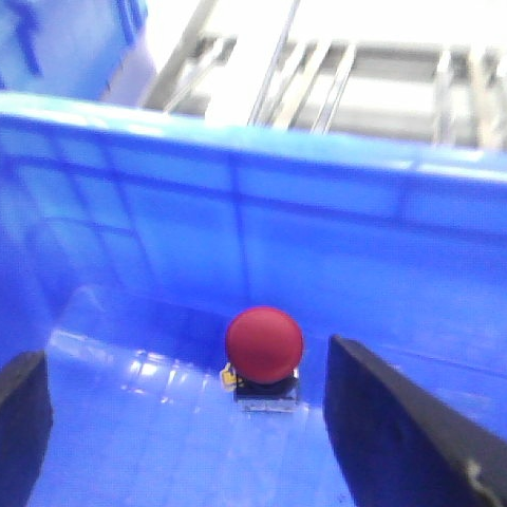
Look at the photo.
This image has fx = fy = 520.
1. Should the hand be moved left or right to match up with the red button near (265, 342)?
right
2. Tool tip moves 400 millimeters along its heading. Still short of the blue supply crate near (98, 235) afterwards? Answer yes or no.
no
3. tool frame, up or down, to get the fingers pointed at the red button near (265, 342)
down
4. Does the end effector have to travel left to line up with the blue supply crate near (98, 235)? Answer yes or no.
yes
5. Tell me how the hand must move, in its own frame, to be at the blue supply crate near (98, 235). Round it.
left by 5 centimeters, down by 3 centimeters and forward by 19 centimeters
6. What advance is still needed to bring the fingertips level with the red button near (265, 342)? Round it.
12 centimeters
